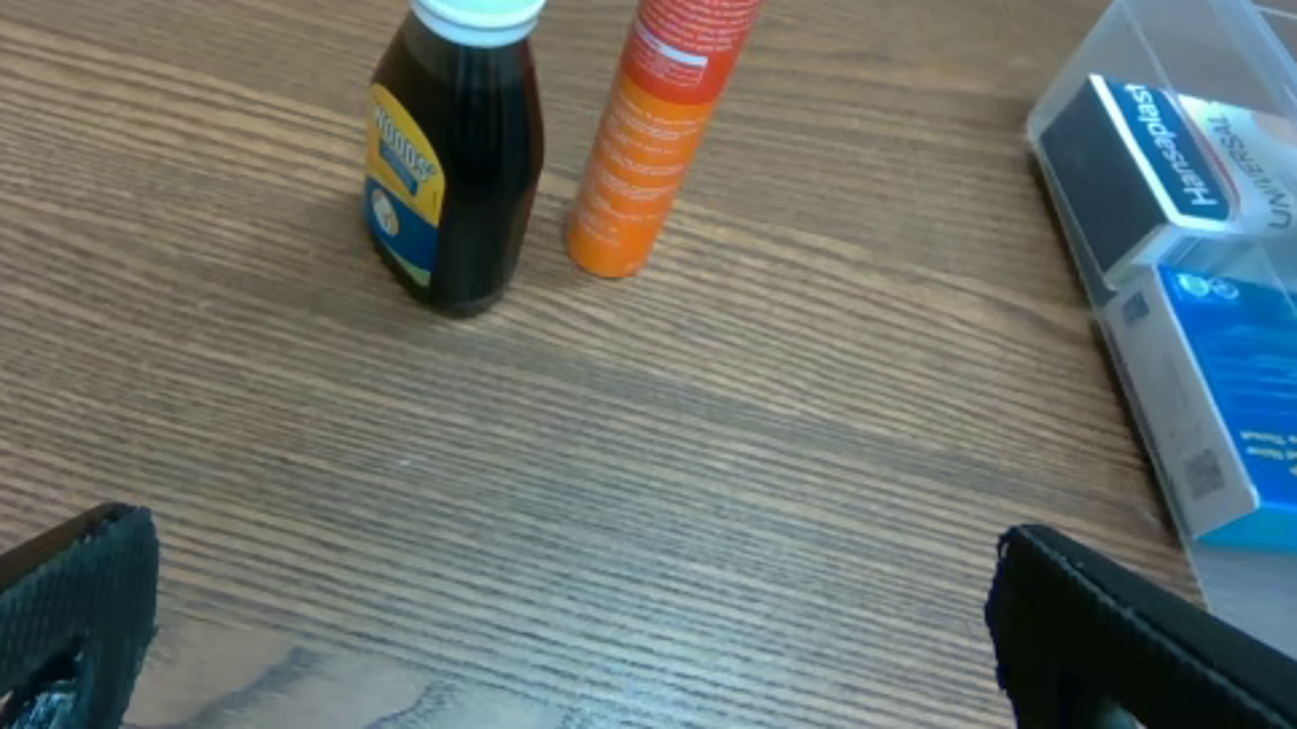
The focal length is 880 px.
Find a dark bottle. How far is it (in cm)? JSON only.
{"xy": [456, 122], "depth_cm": 19.9}
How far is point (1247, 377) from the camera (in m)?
0.25
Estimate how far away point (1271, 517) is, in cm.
23.0
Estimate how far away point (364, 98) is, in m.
0.30
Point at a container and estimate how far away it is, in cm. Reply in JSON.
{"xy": [1198, 270], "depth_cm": 27.5}
